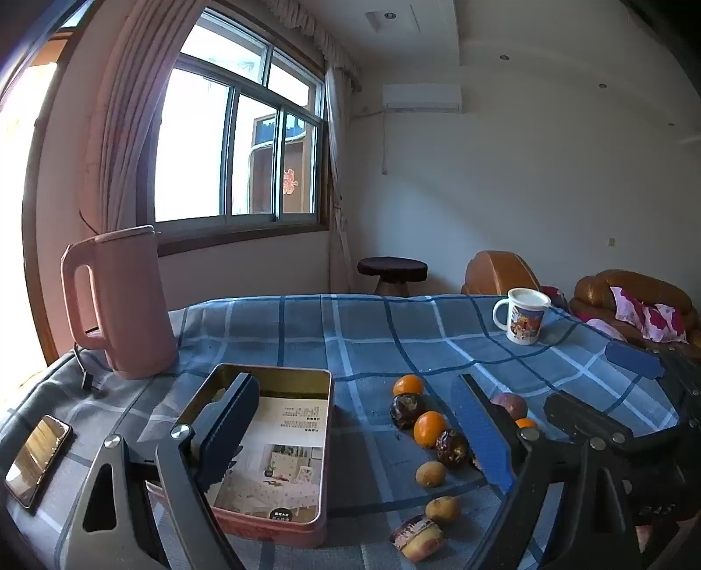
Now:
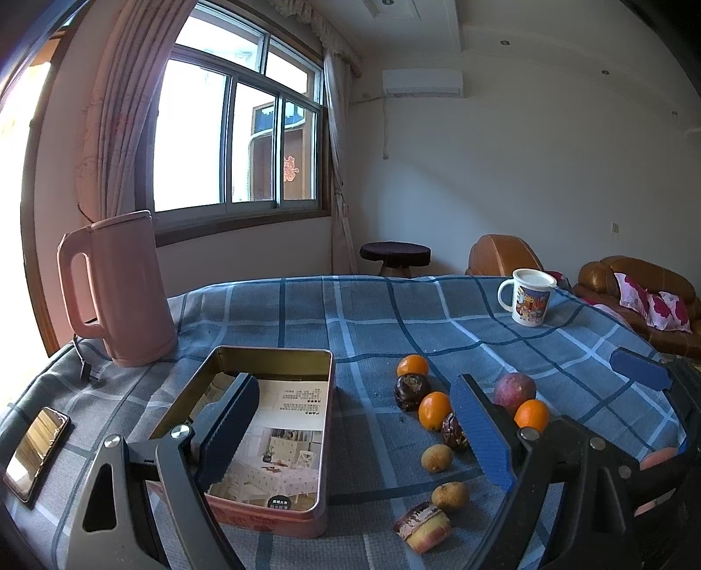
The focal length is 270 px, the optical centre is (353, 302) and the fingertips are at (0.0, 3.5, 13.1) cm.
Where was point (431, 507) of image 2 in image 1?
[425, 520]
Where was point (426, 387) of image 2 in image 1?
[422, 406]
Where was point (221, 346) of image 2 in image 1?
[222, 363]
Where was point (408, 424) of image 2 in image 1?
[403, 442]
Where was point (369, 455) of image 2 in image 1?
[366, 471]
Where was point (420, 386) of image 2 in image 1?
[415, 406]
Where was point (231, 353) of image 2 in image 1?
[232, 370]
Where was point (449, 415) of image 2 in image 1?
[443, 434]
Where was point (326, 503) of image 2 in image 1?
[326, 515]
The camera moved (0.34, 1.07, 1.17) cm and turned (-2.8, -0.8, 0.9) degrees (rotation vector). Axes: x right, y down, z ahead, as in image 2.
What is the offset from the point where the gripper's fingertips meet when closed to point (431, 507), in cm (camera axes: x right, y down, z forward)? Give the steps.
Match in image 1: (425, 520)
Lens distortion: too large to triangulate
Estimated depth ~ 13.7 cm
Right of the camera ~ 5.3 cm
Down from the camera ~ 13.8 cm
Offset = (right, down, depth) - fingertips = (5.3, 13.8, 13.7) - (0.0, 3.5, 13.1) = (5.3, 10.3, 0.6) cm
Is that point where the fingertips would close? no
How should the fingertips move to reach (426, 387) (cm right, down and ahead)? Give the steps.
Match in image 1: (422, 406)
Lens distortion: small
Corrected for the turn = (422, 406) rotated by (2.8, 0.8, -0.9) degrees = (426, 390)
Disparity in y = 390 - 387 = 3 px, too small to triangulate
Estimated depth ~ 27.6 cm
Right of the camera ~ 8.0 cm
Down from the camera ~ 9.3 cm
Offset = (right, down, depth) - fingertips = (8.0, 9.3, 27.6) - (0.0, 3.5, 13.1) = (8.0, 5.8, 14.5) cm
Is that point where the fingertips would close? no
